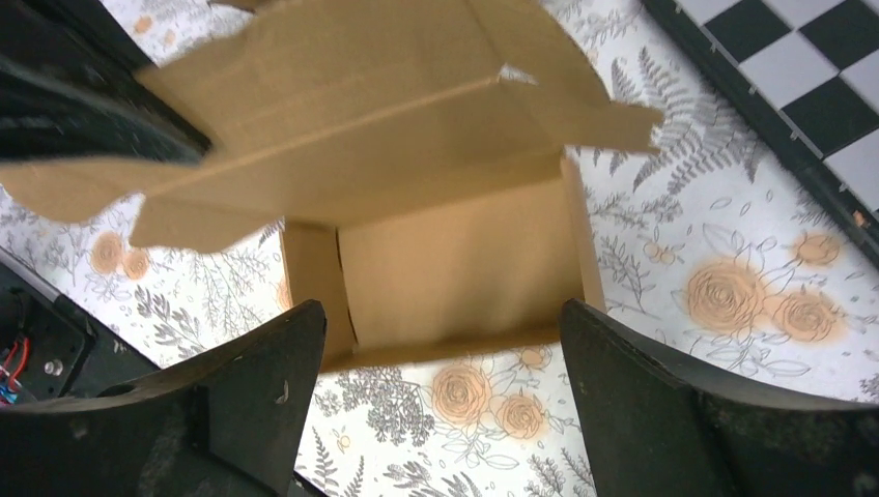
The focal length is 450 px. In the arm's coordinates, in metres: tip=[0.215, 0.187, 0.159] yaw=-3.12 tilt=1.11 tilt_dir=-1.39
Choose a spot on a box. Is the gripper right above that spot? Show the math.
Box: pixel (389, 111)
Spot straight below the gripper: (514, 328)
Error right in the image ≈ -0.015 m
Error up in the image ≈ 0.067 m
Image right, in the arm's axes = (cos(yaw), sin(yaw)) = (cos(-3.12), sin(-3.12)) = (-1.000, -0.022)
Image up, in the arm's axes = (-sin(yaw), cos(yaw)) = (0.022, -1.000)
Move = error right × image right + error up × image up = -0.015 × (-1.000, -0.022) + 0.067 × (0.022, -1.000) = (0.016, -0.067) m
Goal = tip + move = (0.215, 0.187) + (0.016, -0.067) = (0.231, 0.120) m
Distance to move = √(0.016² + (-0.067)²) = 0.069 m
Lined up (within 0.02 m)? 0.069 ≥ 0.02, so no
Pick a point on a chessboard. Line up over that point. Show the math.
Chessboard: pixel (783, 52)
Spot straight below the gripper: (514, 328)
Error right in the image ≈ 0.165 m
Error up in the image ≈ 0.155 m
Image right, in the arm's axes = (cos(yaw), sin(yaw)) = (cos(-3.12), sin(-3.12)) = (-1.000, -0.022)
Image up, in the arm's axes = (-sin(yaw), cos(yaw)) = (0.022, -1.000)
Move = error right × image right + error up × image up = 0.165 × (-1.000, -0.022) + 0.155 × (0.022, -1.000) = (-0.162, -0.159) m
Goal = tip + move = (0.215, 0.187) + (-0.162, -0.159) = (0.053, 0.028) m
Distance to move = √((-0.162)² + (-0.159)²) = 0.227 m
Lined up to begin with (within 0.02 m)? 0.227 ≥ 0.02, so no
